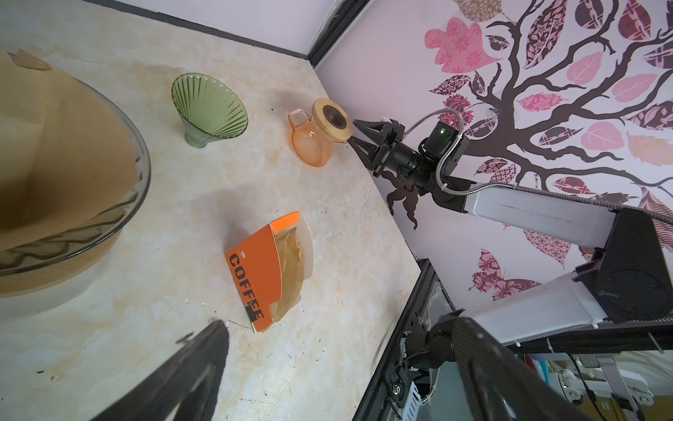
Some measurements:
<question>Determine if the orange filter pack seen at (x=262, y=269) is positioned left of the end effector.</question>
<answer>Yes</answer>
<question>how much further forward from the jaw tips to the orange filter pack seen at (x=262, y=269)
Roughly is fine.</question>
<answer>16 centimetres</answer>
